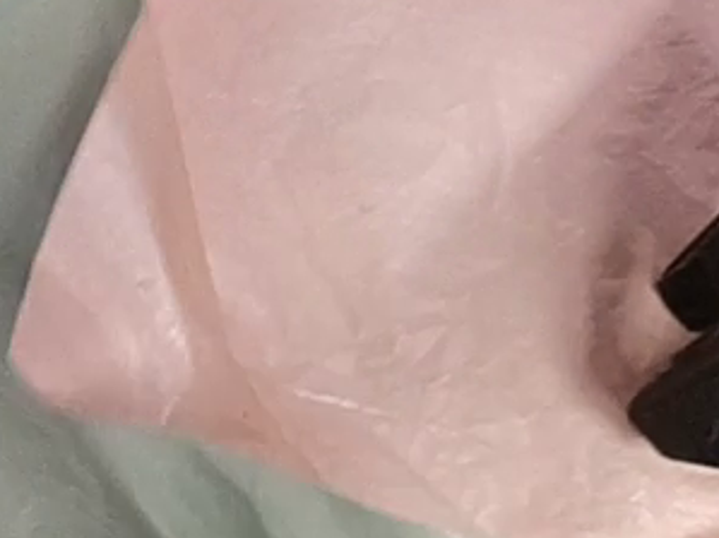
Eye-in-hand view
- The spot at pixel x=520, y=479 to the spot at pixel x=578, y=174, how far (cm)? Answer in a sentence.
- The real-world distance between the spot at pixel x=520, y=479 and the spot at pixel x=578, y=174 is approximately 6.5cm.
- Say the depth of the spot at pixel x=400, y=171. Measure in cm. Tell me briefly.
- The spot at pixel x=400, y=171 sits 16.6cm from the camera.
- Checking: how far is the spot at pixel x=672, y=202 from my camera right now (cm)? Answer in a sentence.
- The spot at pixel x=672, y=202 has a depth from the camera of 16.8cm.
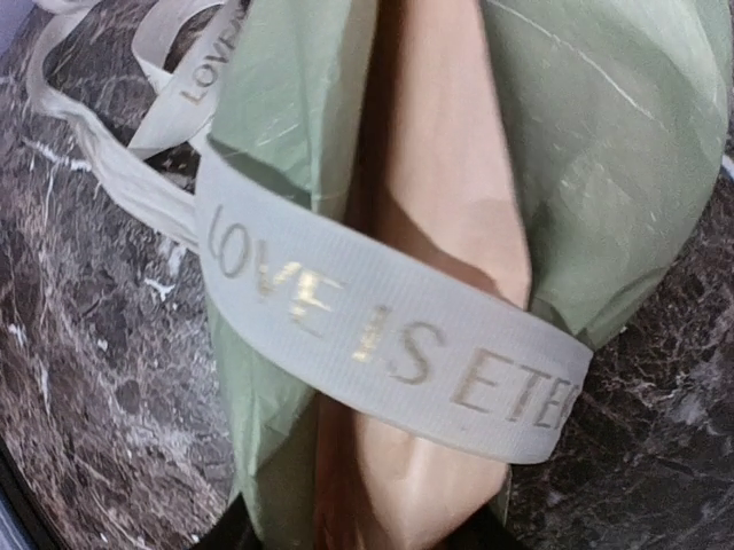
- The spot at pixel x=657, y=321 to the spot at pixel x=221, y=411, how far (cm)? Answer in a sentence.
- The real-world distance between the spot at pixel x=657, y=321 and the spot at pixel x=221, y=411 is approximately 15.0cm.
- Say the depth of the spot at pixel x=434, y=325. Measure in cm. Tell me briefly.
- The spot at pixel x=434, y=325 sits 5.9cm from the camera.
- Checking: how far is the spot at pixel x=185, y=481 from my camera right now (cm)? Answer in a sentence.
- The spot at pixel x=185, y=481 has a depth from the camera of 8.1cm.
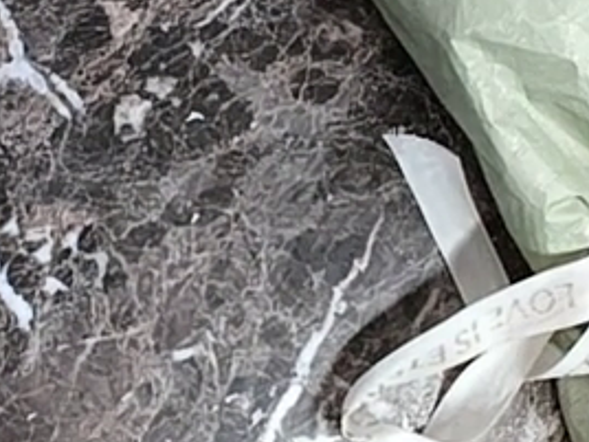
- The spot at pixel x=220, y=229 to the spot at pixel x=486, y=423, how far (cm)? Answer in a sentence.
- The real-world distance between the spot at pixel x=220, y=229 and the spot at pixel x=486, y=423 is approximately 12.5cm.
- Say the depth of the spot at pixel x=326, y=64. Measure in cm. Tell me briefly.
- The spot at pixel x=326, y=64 sits 28.0cm from the camera.
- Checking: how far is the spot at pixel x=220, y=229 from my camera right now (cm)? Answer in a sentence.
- The spot at pixel x=220, y=229 has a depth from the camera of 25.7cm.
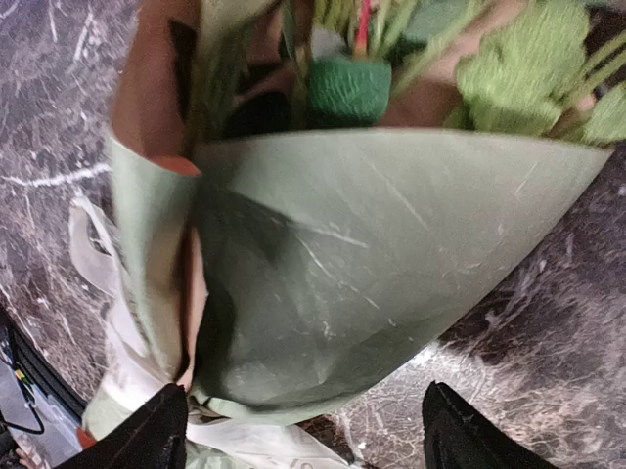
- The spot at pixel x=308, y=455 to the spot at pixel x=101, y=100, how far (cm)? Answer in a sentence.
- The real-world distance between the spot at pixel x=308, y=455 and the spot at pixel x=101, y=100 is approximately 23.6cm.
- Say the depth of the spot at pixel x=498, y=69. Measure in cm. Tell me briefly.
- The spot at pixel x=498, y=69 sits 8.7cm from the camera.
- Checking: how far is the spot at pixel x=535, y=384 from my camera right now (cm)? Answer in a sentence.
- The spot at pixel x=535, y=384 has a depth from the camera of 10.6cm.
